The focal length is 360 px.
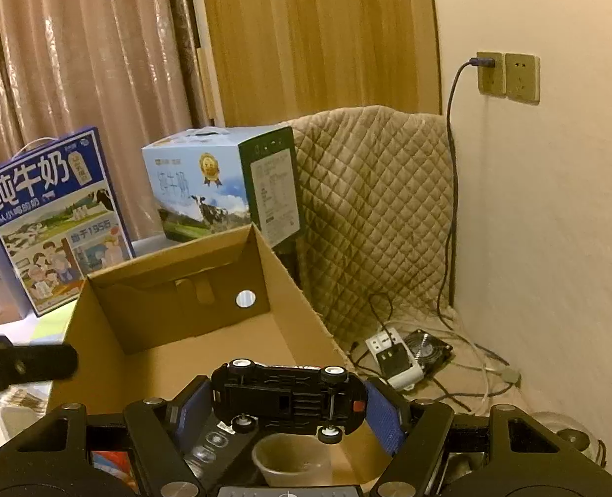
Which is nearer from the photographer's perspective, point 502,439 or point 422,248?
point 502,439

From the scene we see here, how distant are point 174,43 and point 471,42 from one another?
3.658ft

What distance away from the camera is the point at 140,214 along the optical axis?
4.876 feet

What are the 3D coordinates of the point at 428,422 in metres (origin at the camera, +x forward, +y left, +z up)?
(0.078, -0.030, -0.041)

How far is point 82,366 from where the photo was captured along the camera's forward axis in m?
0.29

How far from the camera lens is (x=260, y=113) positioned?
0.72 m

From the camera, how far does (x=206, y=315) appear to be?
455mm

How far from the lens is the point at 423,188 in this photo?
0.82 metres

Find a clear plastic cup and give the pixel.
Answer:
[293, 463]

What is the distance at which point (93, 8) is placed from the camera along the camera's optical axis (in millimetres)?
1112

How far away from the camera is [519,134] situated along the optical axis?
60.0cm

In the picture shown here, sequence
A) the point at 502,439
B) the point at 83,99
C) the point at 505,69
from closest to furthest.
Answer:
1. the point at 502,439
2. the point at 505,69
3. the point at 83,99

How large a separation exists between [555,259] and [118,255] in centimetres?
79.9

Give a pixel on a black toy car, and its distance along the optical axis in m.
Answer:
[288, 394], 0.130 m

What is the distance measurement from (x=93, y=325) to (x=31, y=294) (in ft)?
1.00

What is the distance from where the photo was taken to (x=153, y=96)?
1358 millimetres

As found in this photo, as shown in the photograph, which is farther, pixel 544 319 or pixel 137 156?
pixel 137 156

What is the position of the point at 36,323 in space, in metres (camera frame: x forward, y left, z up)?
(0.528, 0.483, -0.120)

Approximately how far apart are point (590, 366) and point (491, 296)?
1.033 ft

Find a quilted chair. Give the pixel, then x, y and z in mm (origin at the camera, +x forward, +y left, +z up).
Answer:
(382, 211), at (816, -171, 84)
